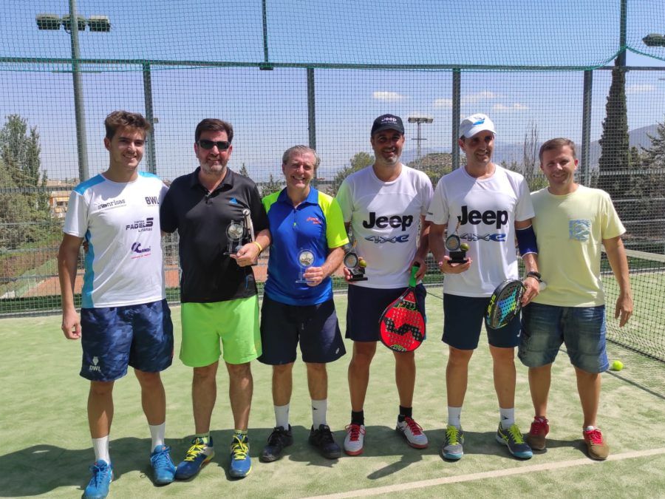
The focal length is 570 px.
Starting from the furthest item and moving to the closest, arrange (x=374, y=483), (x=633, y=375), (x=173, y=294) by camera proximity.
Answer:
(x=173, y=294) → (x=633, y=375) → (x=374, y=483)

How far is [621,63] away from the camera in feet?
31.8

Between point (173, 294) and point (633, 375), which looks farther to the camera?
point (173, 294)

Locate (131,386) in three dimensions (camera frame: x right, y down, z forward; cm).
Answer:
(-183, 124, 525)

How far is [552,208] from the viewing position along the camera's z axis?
12.2 ft

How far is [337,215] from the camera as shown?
3.77 m

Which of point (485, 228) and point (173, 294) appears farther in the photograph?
point (173, 294)

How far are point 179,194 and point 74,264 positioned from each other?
28.8 inches

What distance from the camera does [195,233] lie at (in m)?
3.47

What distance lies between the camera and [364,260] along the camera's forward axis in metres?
3.76

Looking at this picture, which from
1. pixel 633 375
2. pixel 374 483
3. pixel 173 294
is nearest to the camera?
pixel 374 483

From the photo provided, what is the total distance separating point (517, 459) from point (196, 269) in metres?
2.36

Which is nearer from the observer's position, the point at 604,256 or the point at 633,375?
the point at 633,375

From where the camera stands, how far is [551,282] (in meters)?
3.70

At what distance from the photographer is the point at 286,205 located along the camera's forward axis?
3.72 metres

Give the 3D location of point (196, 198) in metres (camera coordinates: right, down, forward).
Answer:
(-0.83, -0.31, 3.51)

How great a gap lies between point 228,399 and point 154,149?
4.49 m

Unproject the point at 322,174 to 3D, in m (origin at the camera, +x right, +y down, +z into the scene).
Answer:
(-0.15, -1.15, 8.82)

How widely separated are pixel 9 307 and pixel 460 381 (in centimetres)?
732

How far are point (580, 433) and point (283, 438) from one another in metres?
2.09

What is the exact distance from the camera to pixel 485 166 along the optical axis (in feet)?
12.0

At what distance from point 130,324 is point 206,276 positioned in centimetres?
52

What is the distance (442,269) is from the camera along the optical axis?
356cm
